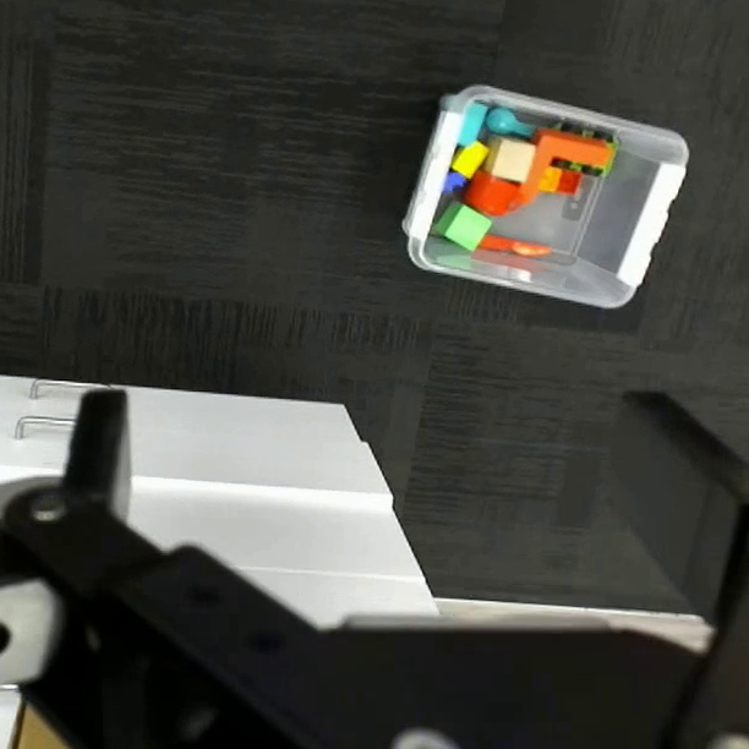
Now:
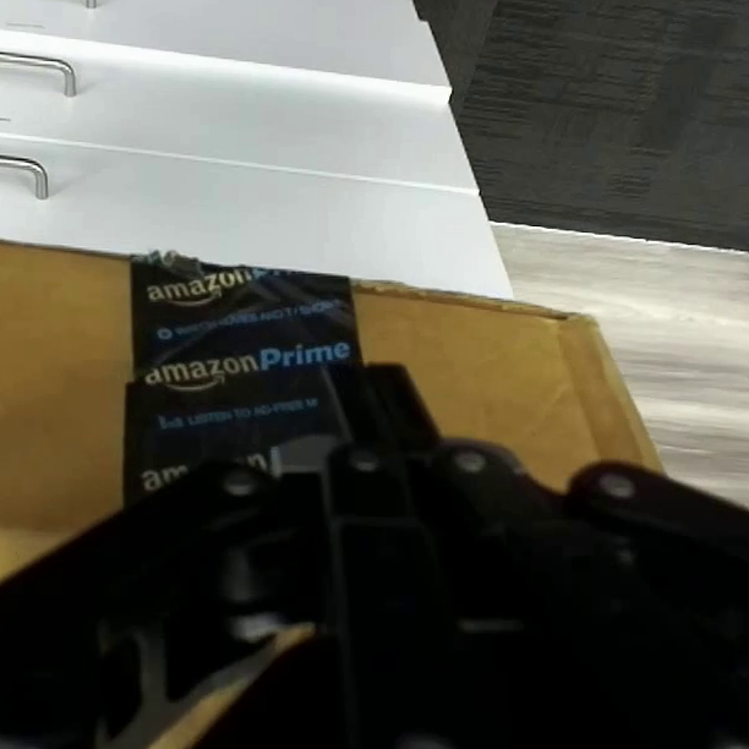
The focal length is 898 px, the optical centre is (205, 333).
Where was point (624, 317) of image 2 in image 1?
hidden
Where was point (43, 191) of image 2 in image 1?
hidden
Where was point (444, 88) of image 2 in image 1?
[386, 495]
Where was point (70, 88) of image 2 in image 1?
hidden
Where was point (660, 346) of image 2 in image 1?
hidden
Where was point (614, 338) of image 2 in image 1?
hidden
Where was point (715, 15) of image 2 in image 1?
[593, 420]
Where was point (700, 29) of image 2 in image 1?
[584, 431]
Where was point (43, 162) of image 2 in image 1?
hidden
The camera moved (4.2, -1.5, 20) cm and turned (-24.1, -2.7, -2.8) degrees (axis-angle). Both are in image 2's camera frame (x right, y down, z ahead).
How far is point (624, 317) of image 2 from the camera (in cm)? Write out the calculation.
Same point in image 1: hidden, so can't triangulate
Depth ~ 152.1 cm
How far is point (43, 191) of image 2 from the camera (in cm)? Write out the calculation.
Same point in image 1: hidden, so can't triangulate
Depth ~ 63.4 cm
